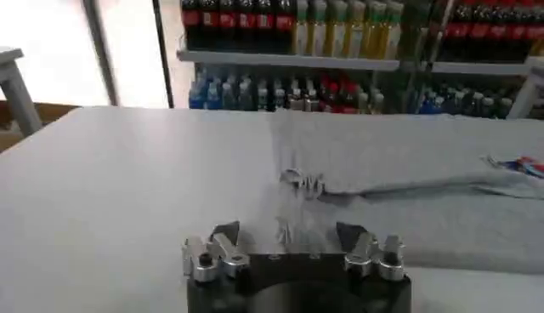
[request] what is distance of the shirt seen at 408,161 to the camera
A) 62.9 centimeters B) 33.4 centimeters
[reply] B) 33.4 centimeters
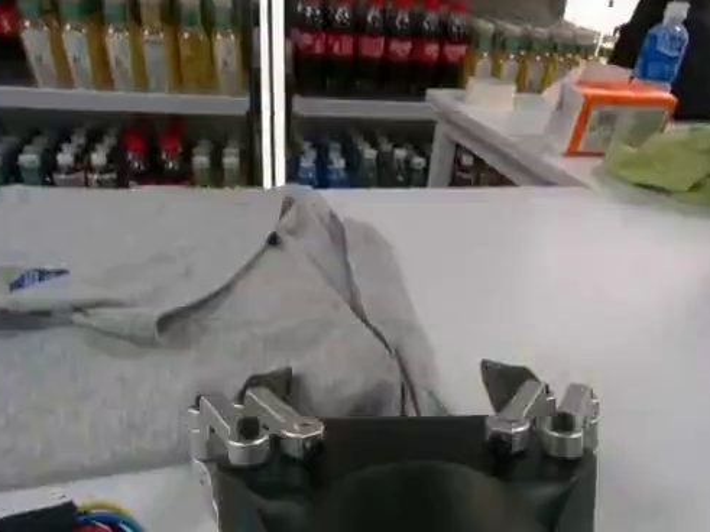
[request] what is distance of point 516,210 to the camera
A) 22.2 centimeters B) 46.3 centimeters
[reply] B) 46.3 centimeters
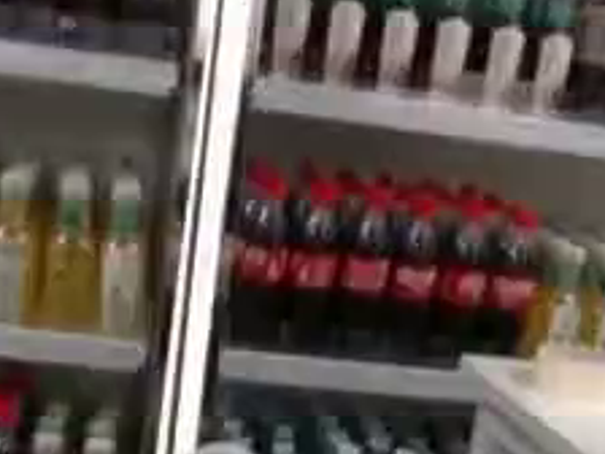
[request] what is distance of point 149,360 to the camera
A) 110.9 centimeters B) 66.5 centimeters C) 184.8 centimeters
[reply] A) 110.9 centimeters
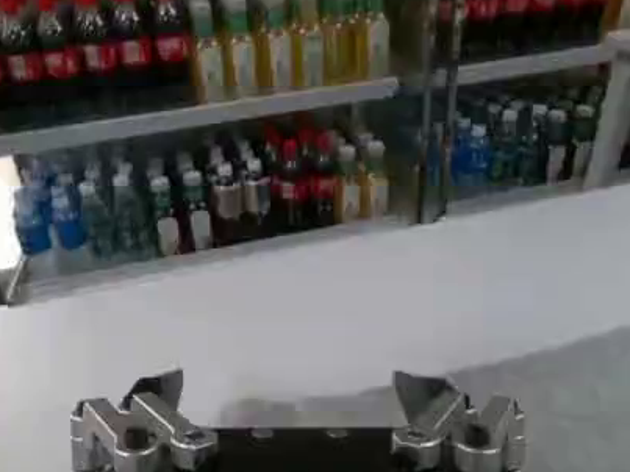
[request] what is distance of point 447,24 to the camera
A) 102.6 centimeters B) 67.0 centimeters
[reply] A) 102.6 centimeters
